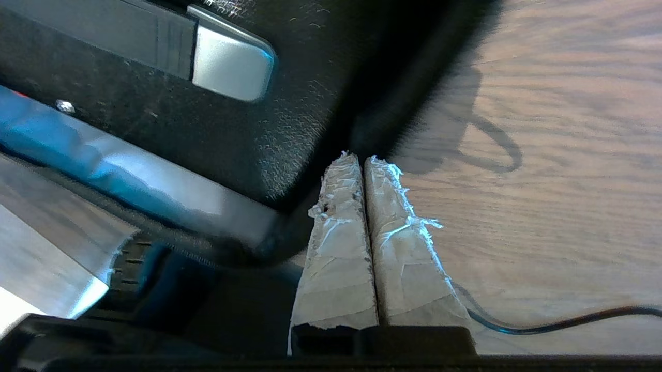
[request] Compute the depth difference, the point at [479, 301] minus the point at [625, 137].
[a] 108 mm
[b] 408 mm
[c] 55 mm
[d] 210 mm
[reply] d
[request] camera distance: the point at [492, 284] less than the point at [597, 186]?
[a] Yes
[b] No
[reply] b
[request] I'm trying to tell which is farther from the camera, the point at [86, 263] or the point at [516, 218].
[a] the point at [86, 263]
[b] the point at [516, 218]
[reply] a
